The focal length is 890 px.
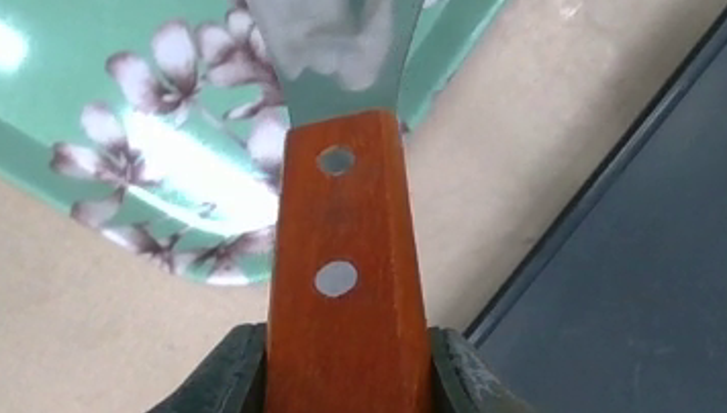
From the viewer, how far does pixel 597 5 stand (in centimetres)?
29.7

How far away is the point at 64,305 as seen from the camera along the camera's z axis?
12.78 inches

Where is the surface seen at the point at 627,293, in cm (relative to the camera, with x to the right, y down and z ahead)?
(10.0, 3.3, 33.4)

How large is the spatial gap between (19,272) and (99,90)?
0.075 m

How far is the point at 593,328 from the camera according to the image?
13.32 inches

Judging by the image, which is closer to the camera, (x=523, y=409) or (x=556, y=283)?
(x=523, y=409)

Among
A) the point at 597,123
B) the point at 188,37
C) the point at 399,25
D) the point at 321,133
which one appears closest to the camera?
the point at 321,133

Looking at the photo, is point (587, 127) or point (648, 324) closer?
point (587, 127)

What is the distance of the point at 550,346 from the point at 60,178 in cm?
19.0

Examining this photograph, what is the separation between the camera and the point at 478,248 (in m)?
0.326

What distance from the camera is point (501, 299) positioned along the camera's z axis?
0.308m

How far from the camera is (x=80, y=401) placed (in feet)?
1.114

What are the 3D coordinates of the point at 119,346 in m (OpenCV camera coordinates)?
(-0.091, 0.052, 0.332)

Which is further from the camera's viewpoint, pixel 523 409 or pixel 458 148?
pixel 458 148

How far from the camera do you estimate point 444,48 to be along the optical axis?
29.7 centimetres

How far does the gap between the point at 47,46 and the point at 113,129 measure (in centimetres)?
3.4

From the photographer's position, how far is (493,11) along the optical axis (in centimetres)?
29.5

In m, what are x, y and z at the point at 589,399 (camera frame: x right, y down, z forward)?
(0.089, 0.076, 0.349)

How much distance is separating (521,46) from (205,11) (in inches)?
4.19

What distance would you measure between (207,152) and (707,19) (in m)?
0.177

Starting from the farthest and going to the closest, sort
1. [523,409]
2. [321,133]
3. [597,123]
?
[597,123], [321,133], [523,409]

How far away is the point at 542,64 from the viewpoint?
0.996 ft

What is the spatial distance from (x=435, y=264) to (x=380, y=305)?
20.1cm
